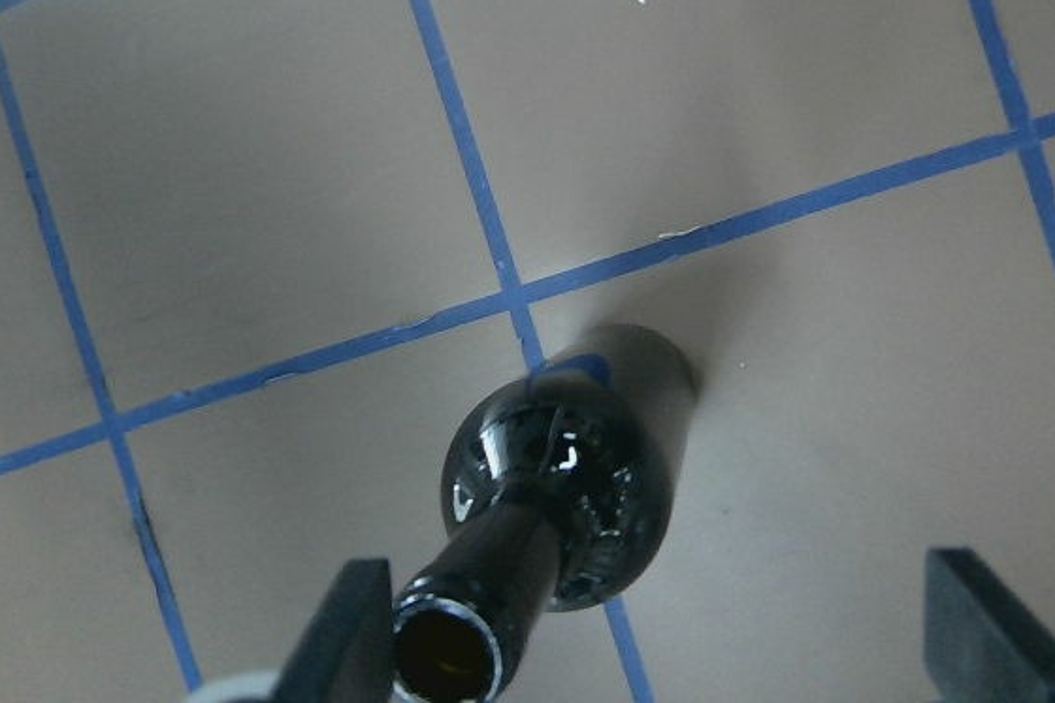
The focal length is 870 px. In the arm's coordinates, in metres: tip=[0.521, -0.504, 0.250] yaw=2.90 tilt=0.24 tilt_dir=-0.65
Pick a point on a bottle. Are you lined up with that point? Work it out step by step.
Bottle: at (560, 468)
Where the gripper would land: (734, 375)
Error right in the image ≈ -0.040 m
Error up in the image ≈ -0.003 m
Image right, in the arm's axes = (cos(yaw), sin(yaw)) = (cos(2.90), sin(2.90)) = (-0.971, 0.239)
Image up, in the arm's axes = (-sin(yaw), cos(yaw)) = (-0.239, -0.971)
Move = error right × image right + error up × image up = -0.040 × (-0.971, 0.239) + (-0.003) × (-0.239, -0.971) = (0.040, -0.007) m
New position = tip + move = (0.521, -0.504) + (0.040, -0.007) = (0.561, -0.511) m
Distance to move = √(0.040² + (-0.007)²) = 0.041 m
Lined up (within 0.02 m)? 0.041 ≥ 0.02, so no
